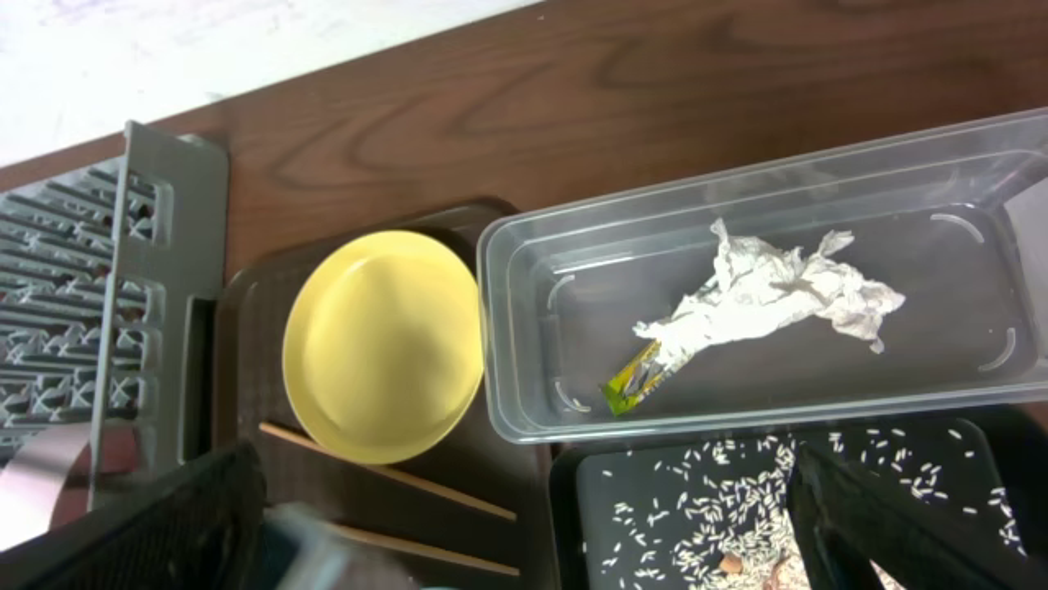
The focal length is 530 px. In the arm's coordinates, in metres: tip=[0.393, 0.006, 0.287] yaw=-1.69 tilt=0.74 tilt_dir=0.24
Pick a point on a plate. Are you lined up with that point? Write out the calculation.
Plate: pixel (383, 354)
Going straight down, the gripper lands at: (652, 445)
Offset right in the picture: about -0.213 m
Offset up in the picture: about 0.070 m
Picture right, in the arm's axes = (cos(yaw), sin(yaw)) = (cos(-1.69), sin(-1.69)) = (-0.119, -0.993)
Picture up, in the arm's axes = (-sin(yaw), cos(yaw)) = (0.993, -0.119)
Move = offset right * picture right + offset up * picture up = -0.213 * (-0.119, -0.993) + 0.070 * (0.993, -0.119) = (0.095, 0.203) m
Target = tip + move = (0.393, 0.006) + (0.095, 0.203) = (0.488, 0.209) m
Distance to move = sqrt(0.095^2 + 0.203^2) = 0.224 m
Lined up (within 0.02 m)? 0.224 >= 0.02, so no
